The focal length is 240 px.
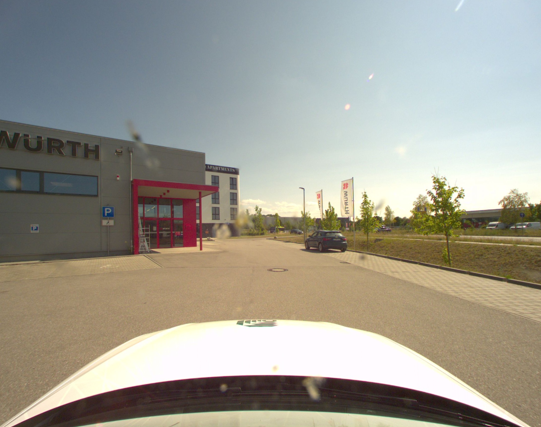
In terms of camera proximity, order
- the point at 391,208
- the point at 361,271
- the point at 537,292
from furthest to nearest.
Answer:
the point at 391,208, the point at 361,271, the point at 537,292

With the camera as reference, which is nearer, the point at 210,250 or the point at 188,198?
the point at 210,250

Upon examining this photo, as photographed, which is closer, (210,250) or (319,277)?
(319,277)

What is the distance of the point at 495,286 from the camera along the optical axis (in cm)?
642

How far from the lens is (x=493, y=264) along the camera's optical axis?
1456 centimetres

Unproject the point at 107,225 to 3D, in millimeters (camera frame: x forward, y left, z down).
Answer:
(13205, 9252, 682)

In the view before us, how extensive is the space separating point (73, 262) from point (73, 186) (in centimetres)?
413

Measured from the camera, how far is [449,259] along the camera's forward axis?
17.1 metres

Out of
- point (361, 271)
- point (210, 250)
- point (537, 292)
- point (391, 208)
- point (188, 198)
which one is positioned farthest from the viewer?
point (391, 208)

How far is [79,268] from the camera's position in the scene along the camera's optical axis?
9.18 meters

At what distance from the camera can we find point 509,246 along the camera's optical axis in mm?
15516

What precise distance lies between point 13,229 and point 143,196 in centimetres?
791

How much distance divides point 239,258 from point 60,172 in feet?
34.1

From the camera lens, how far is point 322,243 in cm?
1598

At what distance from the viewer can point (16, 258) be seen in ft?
35.9

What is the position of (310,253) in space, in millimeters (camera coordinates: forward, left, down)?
(14454, -2272, 2363)

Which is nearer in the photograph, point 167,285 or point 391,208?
point 167,285

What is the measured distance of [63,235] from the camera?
12019mm

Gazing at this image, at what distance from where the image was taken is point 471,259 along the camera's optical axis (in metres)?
16.0

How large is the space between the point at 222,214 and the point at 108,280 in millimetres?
43104

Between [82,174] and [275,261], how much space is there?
11.4 m

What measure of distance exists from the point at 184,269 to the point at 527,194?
5022 centimetres

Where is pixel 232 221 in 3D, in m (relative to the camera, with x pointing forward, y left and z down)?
(50.80, 8.24, 1.76)
